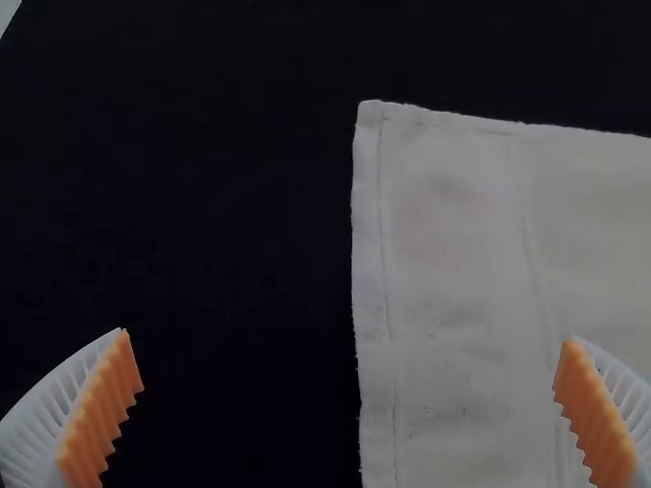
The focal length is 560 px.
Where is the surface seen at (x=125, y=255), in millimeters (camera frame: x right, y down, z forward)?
(-99, 1, 230)

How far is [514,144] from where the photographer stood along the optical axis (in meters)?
0.28

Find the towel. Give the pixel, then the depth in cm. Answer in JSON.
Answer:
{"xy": [458, 306], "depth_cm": 23.5}

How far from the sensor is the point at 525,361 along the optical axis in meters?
0.23

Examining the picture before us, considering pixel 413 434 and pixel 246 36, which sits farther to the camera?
pixel 246 36

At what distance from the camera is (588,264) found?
25.2 centimetres

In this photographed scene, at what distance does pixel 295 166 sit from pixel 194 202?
0.166ft

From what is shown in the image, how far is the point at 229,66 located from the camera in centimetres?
28.9

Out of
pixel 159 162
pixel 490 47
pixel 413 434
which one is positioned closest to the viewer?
pixel 413 434

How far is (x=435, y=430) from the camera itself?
0.21 m

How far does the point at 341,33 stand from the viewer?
1.020ft

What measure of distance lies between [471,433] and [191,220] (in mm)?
151

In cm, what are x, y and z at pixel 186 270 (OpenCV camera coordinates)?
(-7.0, 0.7, 23.1)

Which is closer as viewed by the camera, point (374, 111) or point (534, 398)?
point (534, 398)

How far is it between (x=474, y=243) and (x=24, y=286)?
0.21 metres

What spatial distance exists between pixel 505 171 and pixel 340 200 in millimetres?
87

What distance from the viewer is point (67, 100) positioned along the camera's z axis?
27.0 cm

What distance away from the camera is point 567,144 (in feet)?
0.95
